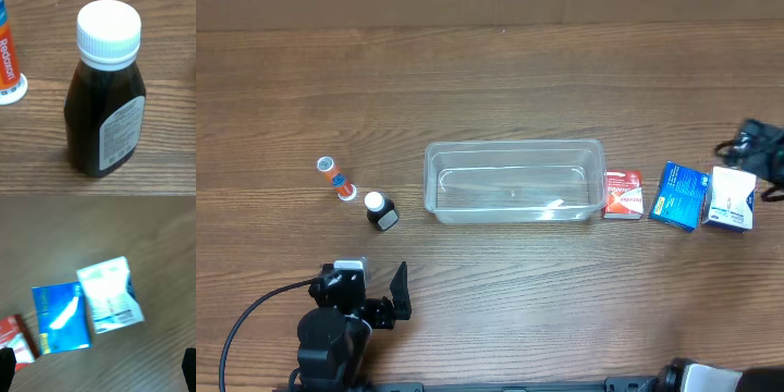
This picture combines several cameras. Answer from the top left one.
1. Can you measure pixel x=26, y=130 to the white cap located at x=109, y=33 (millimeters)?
The straight-line distance between pixel x=26, y=130 and the white cap located at x=109, y=33 is 126 mm.
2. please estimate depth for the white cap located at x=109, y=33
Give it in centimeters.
Looking through the camera, the white cap located at x=109, y=33 is about 15.7 cm away.
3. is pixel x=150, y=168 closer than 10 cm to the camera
No
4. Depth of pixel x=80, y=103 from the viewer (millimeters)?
Pixel x=80, y=103 is at a depth of 186 mm.
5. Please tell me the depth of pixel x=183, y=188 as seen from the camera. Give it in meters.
Relative to the camera, pixel x=183, y=188 sits at a depth of 0.224 m.
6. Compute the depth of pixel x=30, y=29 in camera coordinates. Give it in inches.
Pixel x=30, y=29 is at a depth of 13.2 in.
